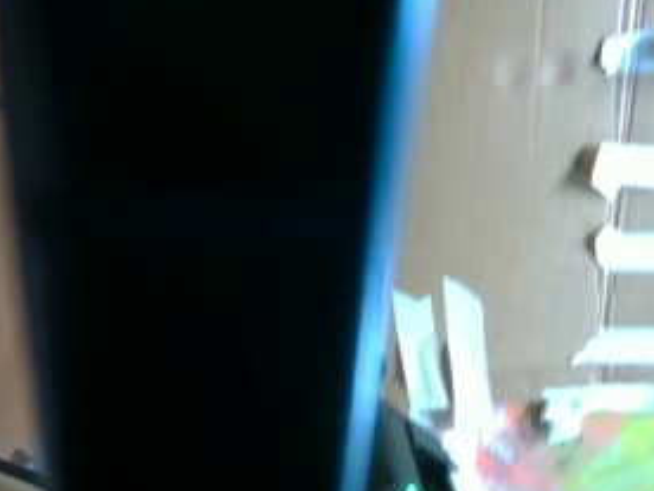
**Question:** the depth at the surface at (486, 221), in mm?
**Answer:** Estimated at 1053 mm.

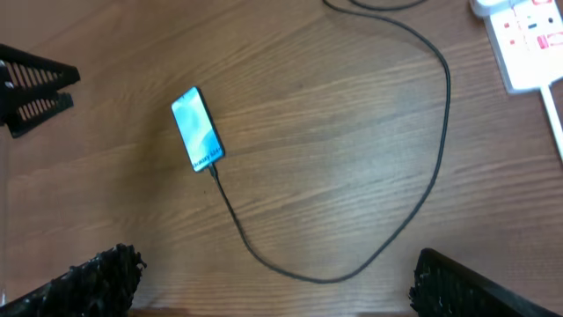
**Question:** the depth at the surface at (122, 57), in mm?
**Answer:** Estimated at 678 mm.

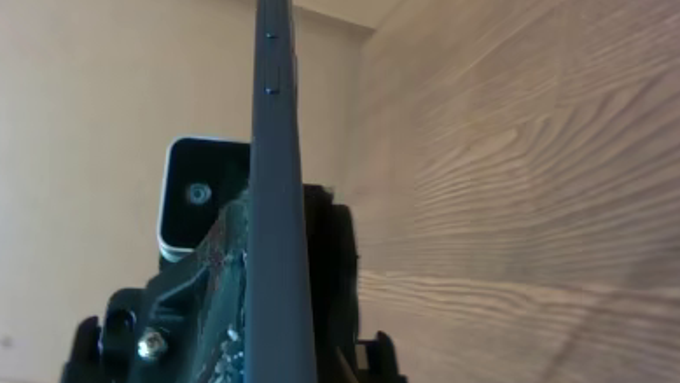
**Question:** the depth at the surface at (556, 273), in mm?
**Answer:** Estimated at 381 mm.

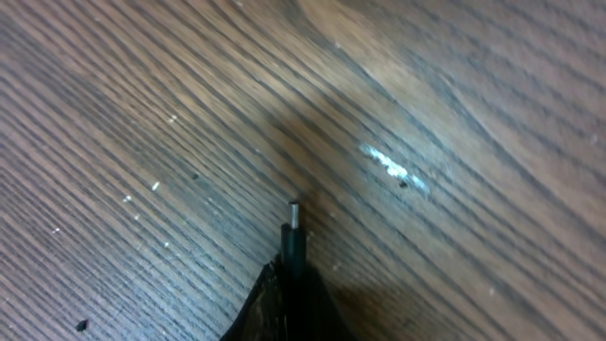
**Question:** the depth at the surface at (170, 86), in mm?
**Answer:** Estimated at 102 mm.

